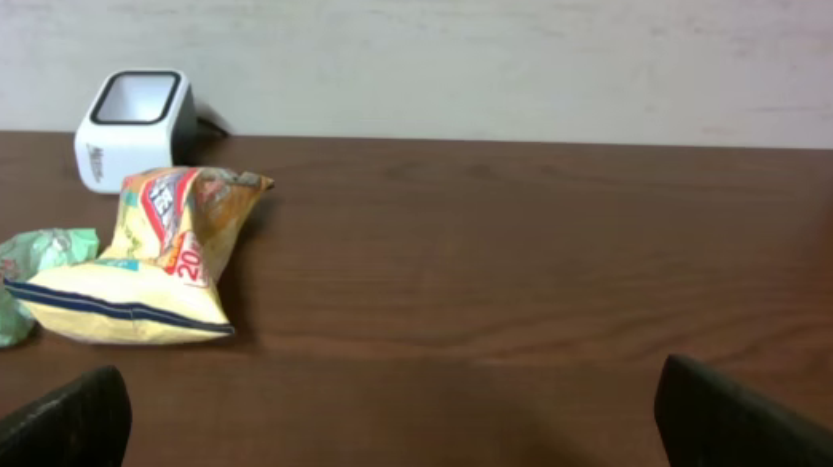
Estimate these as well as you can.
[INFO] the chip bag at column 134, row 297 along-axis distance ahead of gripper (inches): 6.8
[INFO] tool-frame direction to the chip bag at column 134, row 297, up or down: down
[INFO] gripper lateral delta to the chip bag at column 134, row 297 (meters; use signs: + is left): +0.140
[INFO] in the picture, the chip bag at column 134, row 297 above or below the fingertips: above
